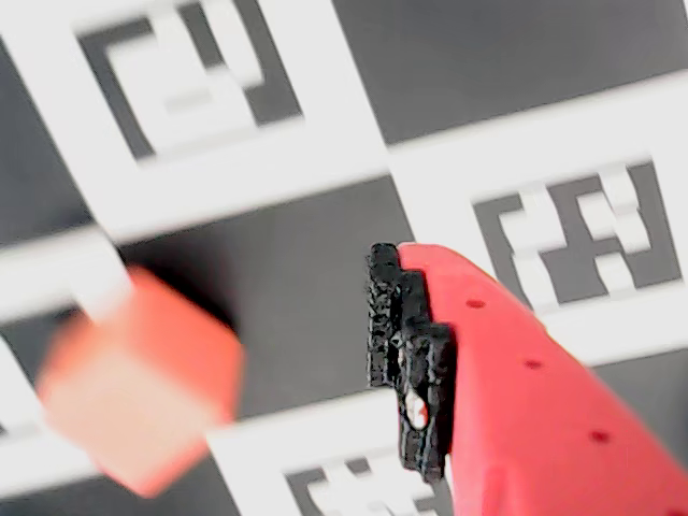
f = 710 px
1. Estimate the camera's range to the blurred orange-red cube at (139,383). Use cm.
13.7 centimeters.
2. Say whether the spot at (321,44) is located less than 20 centimeters from the camera that shot this.
Yep.
3. distance camera the spot at (587,205)
Use cm.
14.7 centimeters.
